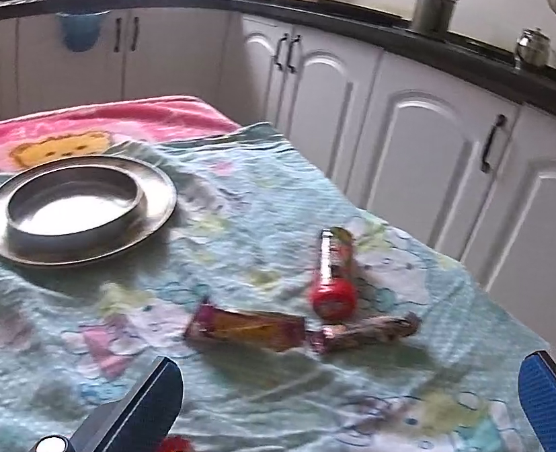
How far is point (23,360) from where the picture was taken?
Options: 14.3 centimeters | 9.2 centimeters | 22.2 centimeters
22.2 centimeters
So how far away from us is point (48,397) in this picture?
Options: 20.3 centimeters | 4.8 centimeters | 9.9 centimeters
20.3 centimeters
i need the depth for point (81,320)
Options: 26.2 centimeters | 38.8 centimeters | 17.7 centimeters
26.2 centimeters
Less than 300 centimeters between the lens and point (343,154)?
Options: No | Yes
Yes
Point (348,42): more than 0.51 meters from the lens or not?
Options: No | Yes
Yes
